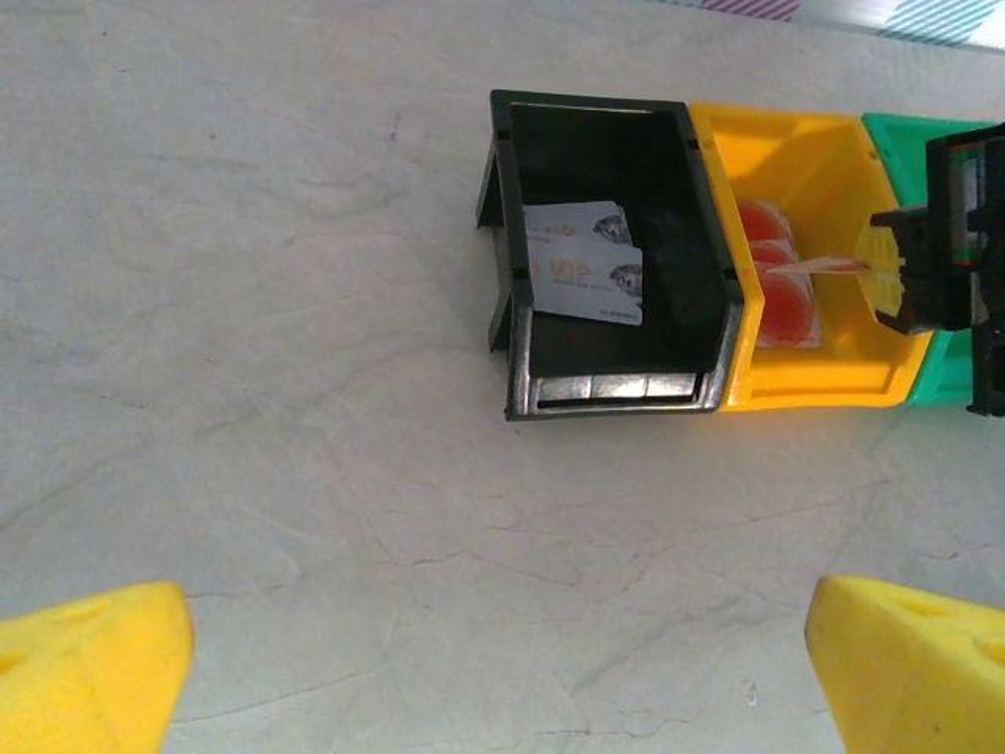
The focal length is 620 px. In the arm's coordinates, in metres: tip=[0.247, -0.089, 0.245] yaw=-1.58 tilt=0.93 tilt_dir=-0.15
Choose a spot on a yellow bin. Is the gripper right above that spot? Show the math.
Yellow bin: at (811, 164)
Spot straight below the gripper: (409, 664)
Gap right in the image ≈ 0.249 m
Gap up in the image ≈ 0.301 m
Image right, in the arm's axes = (cos(yaw), sin(yaw)) = (cos(-1.58), sin(-1.58)) = (-0.009, -1.000)
Image up, in the arm's axes = (-sin(yaw), cos(yaw)) = (1.000, -0.009)
Move = gap right × image right + gap up × image up = 0.249 × (-0.009, -1.000) + 0.301 × (1.000, -0.009) = (0.299, -0.252) m
Goal = tip + move = (0.247, -0.089) + (0.299, -0.252) = (0.546, -0.341) m
Length of the move = √(0.299² + (-0.252)²) = 0.391 m
Lined up (within 0.02 m)? 0.391 ≥ 0.02, so no
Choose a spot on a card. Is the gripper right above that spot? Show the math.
Card: at (588, 278)
Spot straight below the gripper: (409, 664)
Gap right in the image ≈ 0.100 m
Gap up in the image ≈ 0.221 m
Image right, in the arm's axes = (cos(yaw), sin(yaw)) = (cos(-1.58), sin(-1.58)) = (-0.009, -1.000)
Image up, in the arm's axes = (-sin(yaw), cos(yaw)) = (1.000, -0.009)
Move = gap right × image right + gap up × image up = 0.100 × (-0.009, -1.000) + 0.221 × (1.000, -0.009) = (0.220, -0.102) m
Goal = tip + move = (0.247, -0.089) + (0.220, -0.102) = (0.467, -0.191) m
Length of the move = √(0.220² + (-0.102)²) = 0.242 m
Lined up (within 0.02 m)? 0.242 ≥ 0.02, so no
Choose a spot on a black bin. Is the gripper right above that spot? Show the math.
Black bin: at (562, 148)
Spot straight below the gripper: (409, 664)
Gap right in the image ≈ 0.074 m
Gap up in the image ≈ 0.284 m
Image right, in the arm's axes = (cos(yaw), sin(yaw)) = (cos(-1.58), sin(-1.58)) = (-0.009, -1.000)
Image up, in the arm's axes = (-sin(yaw), cos(yaw)) = (1.000, -0.009)
Move = gap right × image right + gap up × image up = 0.074 × (-0.009, -1.000) + 0.284 × (1.000, -0.009) = (0.283, -0.077) m
Goal = tip + move = (0.247, -0.089) + (0.283, -0.077) = (0.530, -0.166) m
Length of the move = √(0.283² + (-0.077)²) = 0.293 m
Lined up (within 0.02 m)? 0.293 ≥ 0.02, so no
